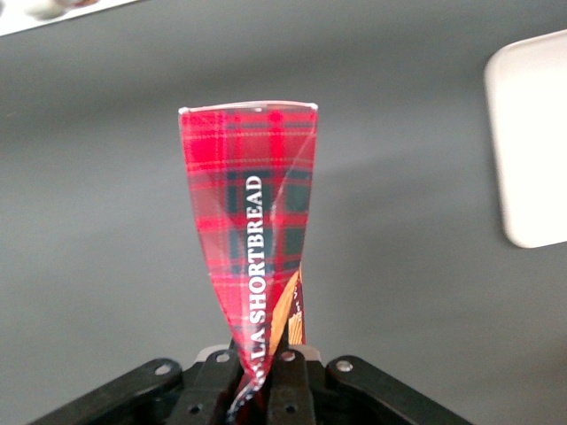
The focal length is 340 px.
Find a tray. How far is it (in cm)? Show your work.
Position in the image: (531, 141)
Edge pixels: (525, 40), (525, 248)
Span in pixels = 248 − 40 = 208 px
Actual span ≈ 26.7 cm
Depth = focal length × actual span ÷ span in pixels = 340 × 26.7 ÷ 208 = 43.6 cm
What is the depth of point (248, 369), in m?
0.103
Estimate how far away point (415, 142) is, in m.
0.448
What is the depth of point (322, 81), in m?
0.437
